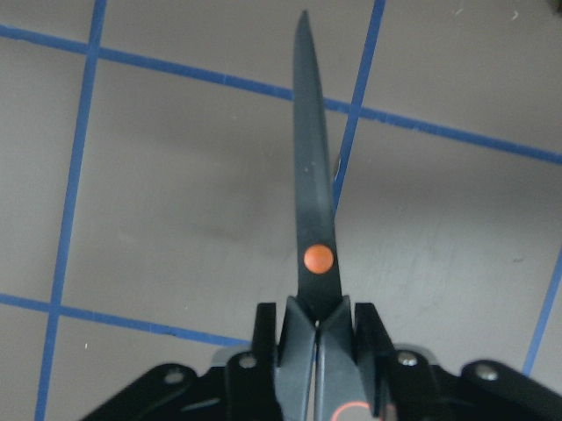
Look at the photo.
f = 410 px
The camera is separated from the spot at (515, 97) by 380 millimeters.
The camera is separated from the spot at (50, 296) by 380 millimeters.
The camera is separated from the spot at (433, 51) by 372 millimeters.
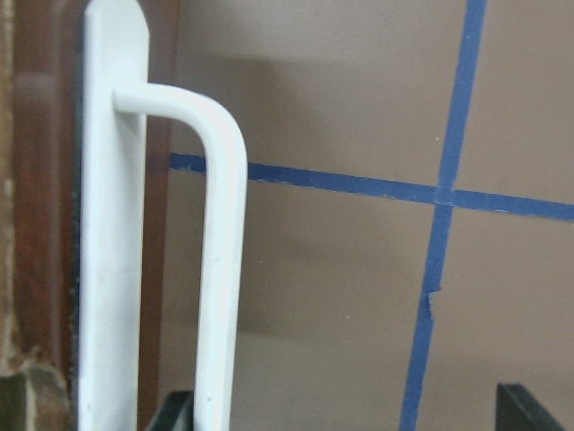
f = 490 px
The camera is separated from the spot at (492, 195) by 261 millimeters.
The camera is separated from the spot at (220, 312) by 139 millimeters.
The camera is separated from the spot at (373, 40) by 261 millimeters.
